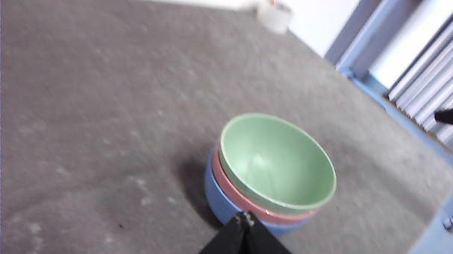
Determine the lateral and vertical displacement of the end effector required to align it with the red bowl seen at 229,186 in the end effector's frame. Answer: left: 1.6 cm; down: 8.6 cm
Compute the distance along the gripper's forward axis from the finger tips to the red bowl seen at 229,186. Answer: 21.0 cm
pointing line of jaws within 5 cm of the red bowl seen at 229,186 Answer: no
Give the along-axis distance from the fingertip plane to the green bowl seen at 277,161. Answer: 33.8 cm
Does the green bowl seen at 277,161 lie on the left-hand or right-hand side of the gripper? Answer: right
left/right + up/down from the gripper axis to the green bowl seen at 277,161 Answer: right: 4.7 cm; down: 10.7 cm
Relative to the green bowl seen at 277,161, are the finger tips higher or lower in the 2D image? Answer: lower
